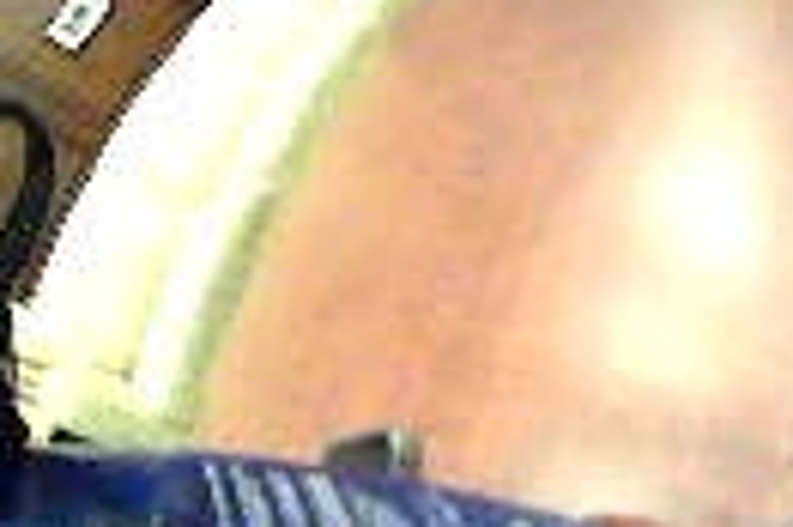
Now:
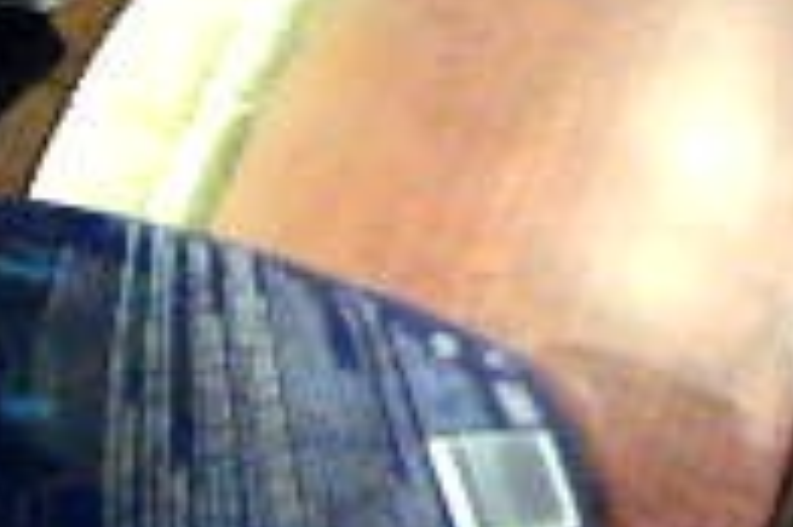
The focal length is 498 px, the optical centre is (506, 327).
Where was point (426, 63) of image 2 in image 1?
[443, 157]
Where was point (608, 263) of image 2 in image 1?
[627, 345]
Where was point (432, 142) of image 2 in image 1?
[453, 234]
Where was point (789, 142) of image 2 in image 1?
[787, 221]
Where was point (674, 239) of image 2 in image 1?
[687, 319]
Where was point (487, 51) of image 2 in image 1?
[501, 146]
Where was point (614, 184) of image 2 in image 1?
[629, 271]
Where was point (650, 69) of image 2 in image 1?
[656, 160]
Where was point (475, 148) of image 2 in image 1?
[495, 240]
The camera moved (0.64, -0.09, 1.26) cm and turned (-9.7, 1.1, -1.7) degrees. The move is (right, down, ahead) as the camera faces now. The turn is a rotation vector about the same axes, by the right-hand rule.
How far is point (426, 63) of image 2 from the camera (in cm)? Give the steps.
In image 1: (443, 157)
Lens distortion: too large to triangulate
Depth by eye ≈ 29.2 cm
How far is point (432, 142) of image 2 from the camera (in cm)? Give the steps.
In image 1: (453, 234)
Lens distortion: too large to triangulate
Depth by eye ≈ 25.3 cm
